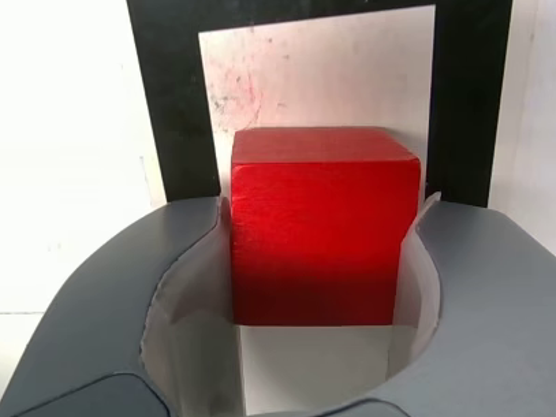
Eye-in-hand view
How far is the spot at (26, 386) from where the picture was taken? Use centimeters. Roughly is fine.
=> 7cm
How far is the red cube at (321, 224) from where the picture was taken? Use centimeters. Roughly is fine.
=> 11cm
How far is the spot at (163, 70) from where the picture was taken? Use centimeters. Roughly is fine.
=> 15cm
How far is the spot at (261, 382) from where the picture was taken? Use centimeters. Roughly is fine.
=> 20cm
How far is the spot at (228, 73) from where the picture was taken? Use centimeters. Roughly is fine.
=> 15cm
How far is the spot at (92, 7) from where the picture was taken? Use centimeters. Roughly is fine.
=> 14cm
